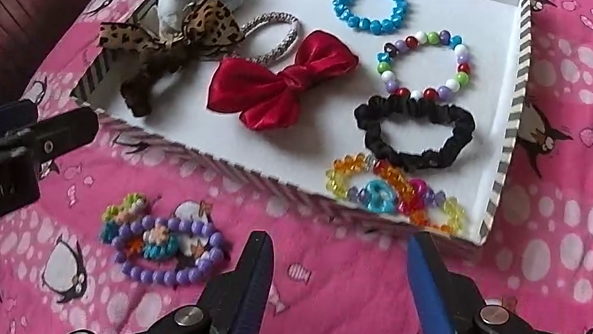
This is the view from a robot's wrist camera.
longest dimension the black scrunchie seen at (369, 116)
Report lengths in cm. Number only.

7.0

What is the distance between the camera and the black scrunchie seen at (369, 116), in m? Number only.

0.245

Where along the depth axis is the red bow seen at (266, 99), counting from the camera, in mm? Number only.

248

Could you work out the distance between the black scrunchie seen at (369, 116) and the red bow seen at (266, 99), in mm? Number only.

68

